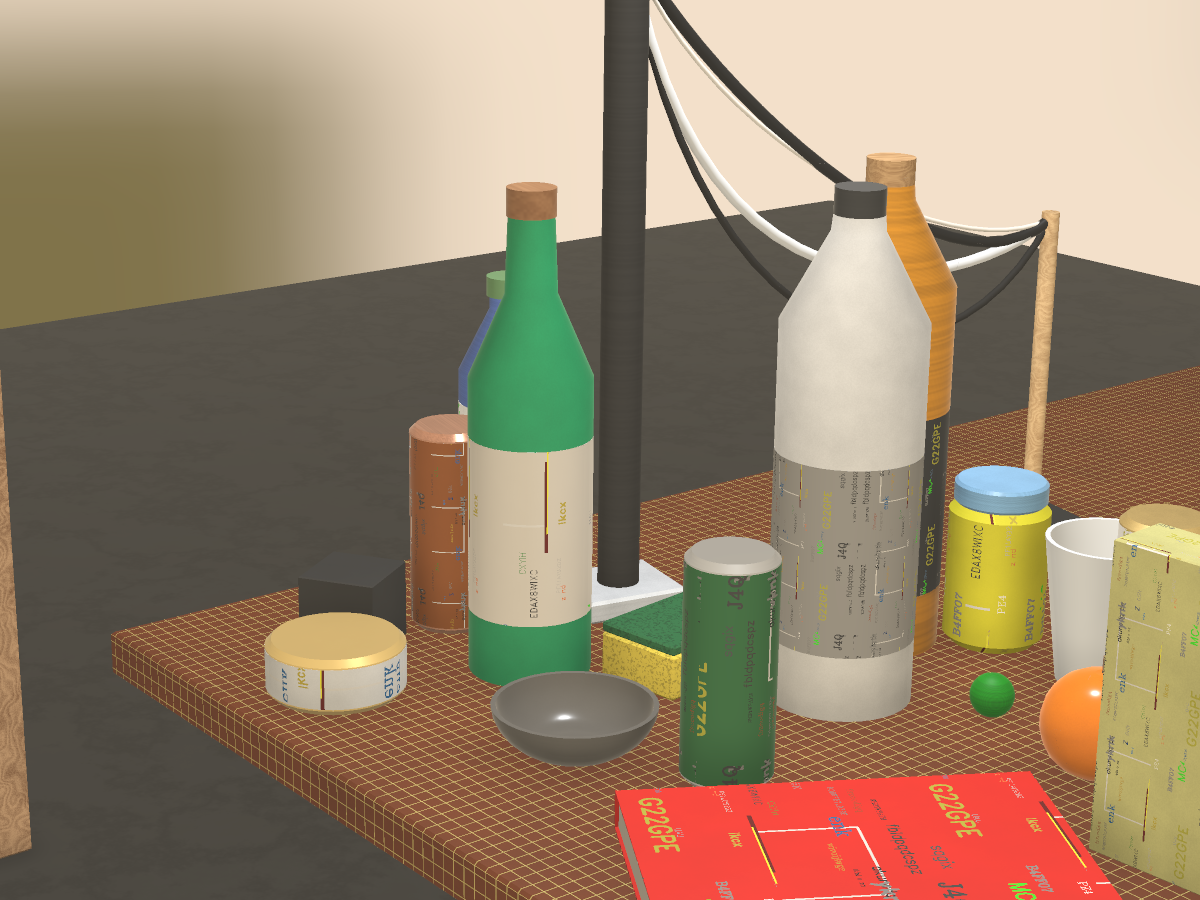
The ball near [992, 694] appears at a camera distance of 1.38 m.
To grasp the jar near [996, 559], the gripper must open about 0.06 m.
The object referred to as the jar near [996, 559] is roughly 0.12 m long.
The direct distance between the ball near [992, 694] and the bowl near [574, 716] works out to 0.25 m.
Tip to tip, the bottle near [530, 465] measures about 0.30 m.
